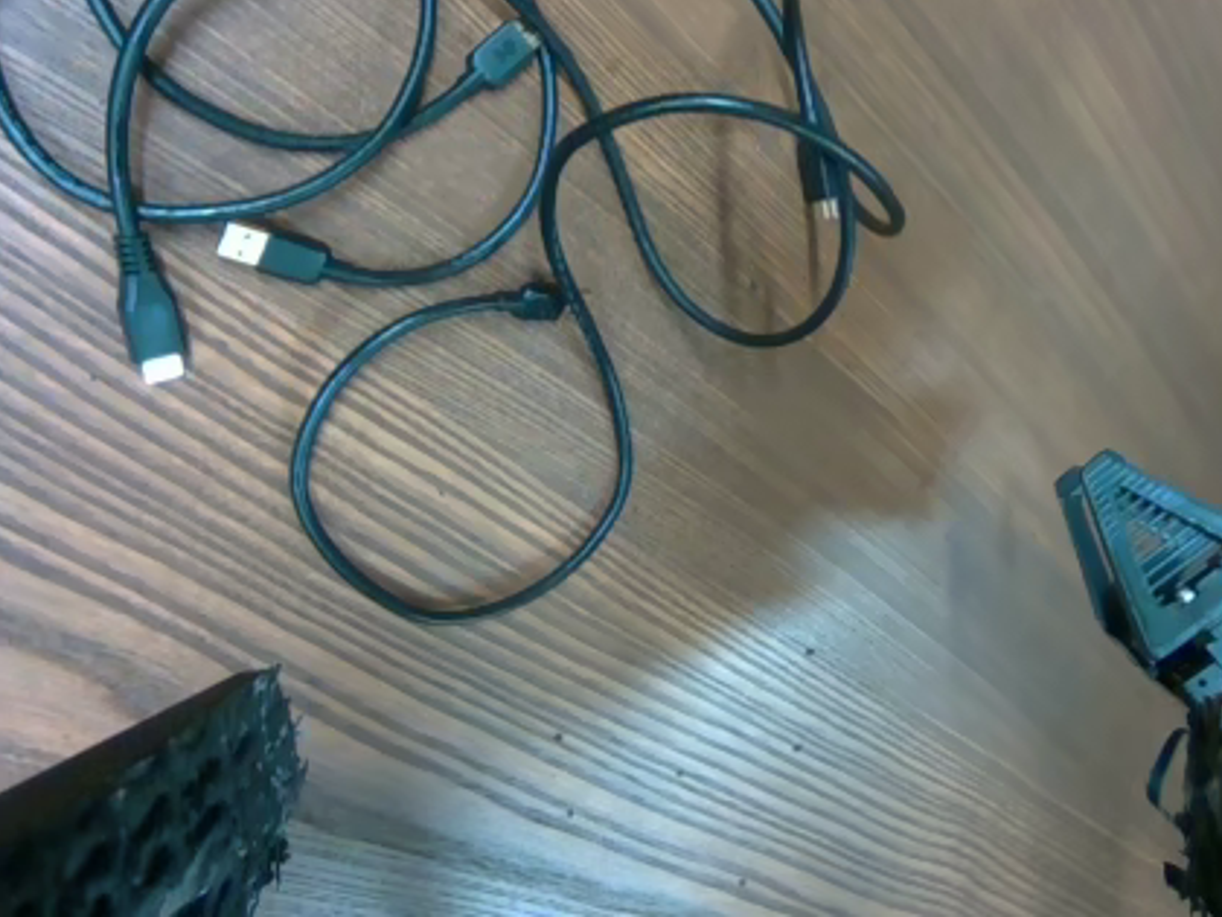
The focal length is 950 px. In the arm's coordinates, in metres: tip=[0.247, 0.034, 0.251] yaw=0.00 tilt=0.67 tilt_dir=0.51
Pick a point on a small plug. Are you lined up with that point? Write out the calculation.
Small plug: pixel (149, 307)
Where the gripper would land, going straight down: (290, 391)
Offset right in the picture: about -0.039 m
Offset up in the picture: about 0.030 m
Picture right, in the arm's axes = (cos(yaw), sin(yaw)) = (cos(0.00), sin(0.00)) = (1.000, 0.000)
Picture up, in the arm's axes = (-sin(yaw), cos(yaw)) = (0.000, 1.000)
Move = offset right * picture right + offset up * picture up = -0.039 * (1.000, 0.000) + 0.030 * (0.000, 1.000) = (-0.039, 0.030) m
Goal = tip + move = (0.247, 0.034) + (-0.039, 0.030) = (0.208, 0.064) m
Length of the move = sqrt((-0.039)^2 + 0.030^2) = 0.049 m
Lined up (within 0.02 m)? 0.049 >= 0.02, so no
